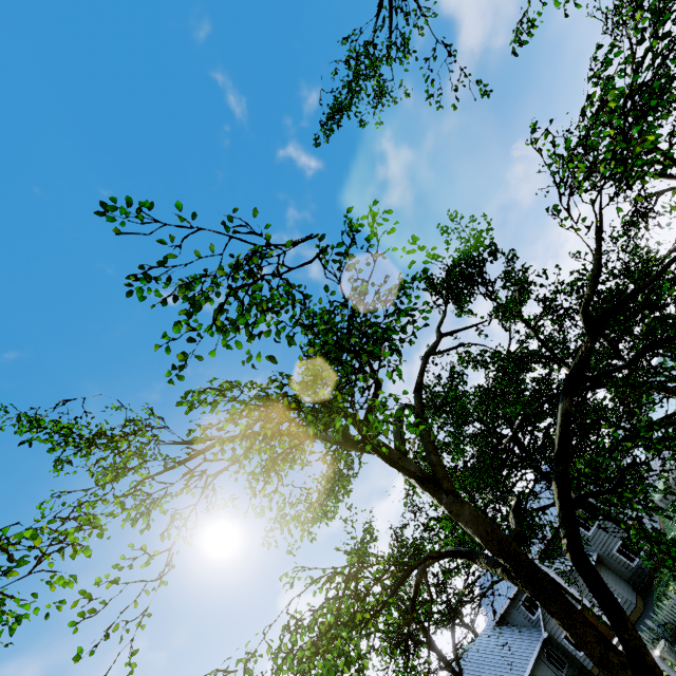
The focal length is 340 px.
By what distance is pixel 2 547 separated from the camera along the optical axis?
597 centimetres

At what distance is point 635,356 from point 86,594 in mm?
8467

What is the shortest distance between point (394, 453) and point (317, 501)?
366cm

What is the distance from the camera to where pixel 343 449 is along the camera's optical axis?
10305mm

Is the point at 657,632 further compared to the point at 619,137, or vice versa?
the point at 657,632

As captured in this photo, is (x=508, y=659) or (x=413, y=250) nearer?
(x=413, y=250)

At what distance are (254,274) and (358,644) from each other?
557 cm

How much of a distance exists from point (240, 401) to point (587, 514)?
115 feet

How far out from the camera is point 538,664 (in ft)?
83.6

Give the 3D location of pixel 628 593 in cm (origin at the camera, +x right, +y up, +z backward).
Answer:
(2097, -1838, -2436)

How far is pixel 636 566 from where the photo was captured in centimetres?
2566

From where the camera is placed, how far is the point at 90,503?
945cm

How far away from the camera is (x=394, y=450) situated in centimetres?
722

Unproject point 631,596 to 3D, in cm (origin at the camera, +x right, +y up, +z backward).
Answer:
(2088, -1840, -2408)

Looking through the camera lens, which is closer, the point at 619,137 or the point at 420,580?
the point at 619,137

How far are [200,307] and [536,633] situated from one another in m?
39.2

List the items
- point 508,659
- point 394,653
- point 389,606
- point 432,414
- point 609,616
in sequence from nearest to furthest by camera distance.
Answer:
point 609,616, point 394,653, point 389,606, point 432,414, point 508,659

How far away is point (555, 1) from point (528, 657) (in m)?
39.7

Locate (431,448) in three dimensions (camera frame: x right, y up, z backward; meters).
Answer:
(1.78, -2.11, -6.45)

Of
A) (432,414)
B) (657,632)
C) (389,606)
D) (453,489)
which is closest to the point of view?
(453,489)

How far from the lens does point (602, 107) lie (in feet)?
14.3

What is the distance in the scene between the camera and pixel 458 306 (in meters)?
11.7

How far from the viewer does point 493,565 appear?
18.2ft
